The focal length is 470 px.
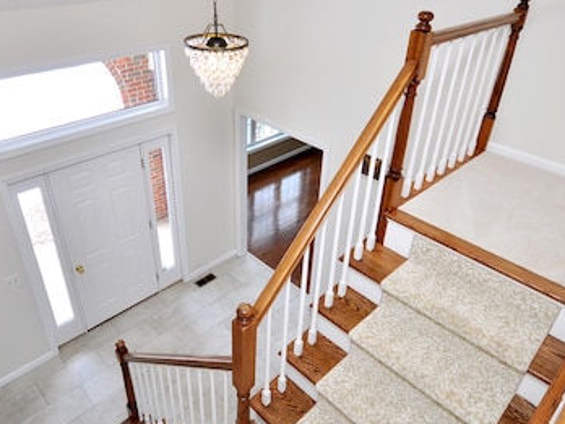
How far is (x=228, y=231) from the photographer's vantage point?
6111 mm

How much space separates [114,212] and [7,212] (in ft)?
3.51

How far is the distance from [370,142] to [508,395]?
1216 millimetres

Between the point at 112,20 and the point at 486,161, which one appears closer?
the point at 486,161

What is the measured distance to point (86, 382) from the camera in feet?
15.2

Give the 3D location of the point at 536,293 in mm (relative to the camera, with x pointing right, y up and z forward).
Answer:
(1158, -365, 2193)

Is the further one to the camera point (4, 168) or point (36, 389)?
point (36, 389)

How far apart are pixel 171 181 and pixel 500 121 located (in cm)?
340

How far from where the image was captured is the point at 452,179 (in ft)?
9.84

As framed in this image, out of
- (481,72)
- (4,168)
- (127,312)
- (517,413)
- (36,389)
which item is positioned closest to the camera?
(517,413)

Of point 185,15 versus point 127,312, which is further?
point 127,312

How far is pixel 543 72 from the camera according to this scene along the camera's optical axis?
2.98m

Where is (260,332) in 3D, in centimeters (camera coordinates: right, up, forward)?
(-25, -130, 516)

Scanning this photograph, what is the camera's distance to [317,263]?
235 centimetres

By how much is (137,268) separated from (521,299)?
13.7ft

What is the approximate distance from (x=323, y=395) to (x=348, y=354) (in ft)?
0.82

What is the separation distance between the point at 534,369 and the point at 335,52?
2.97 meters

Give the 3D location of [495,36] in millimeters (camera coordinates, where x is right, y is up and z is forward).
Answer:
(1337, 1107, 2915)

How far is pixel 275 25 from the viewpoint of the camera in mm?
4458

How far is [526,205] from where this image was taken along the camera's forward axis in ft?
9.17

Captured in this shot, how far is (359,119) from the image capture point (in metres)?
4.13

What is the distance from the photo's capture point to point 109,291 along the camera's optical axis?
17.0ft

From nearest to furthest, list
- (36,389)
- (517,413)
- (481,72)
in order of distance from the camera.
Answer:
(517,413) → (481,72) → (36,389)
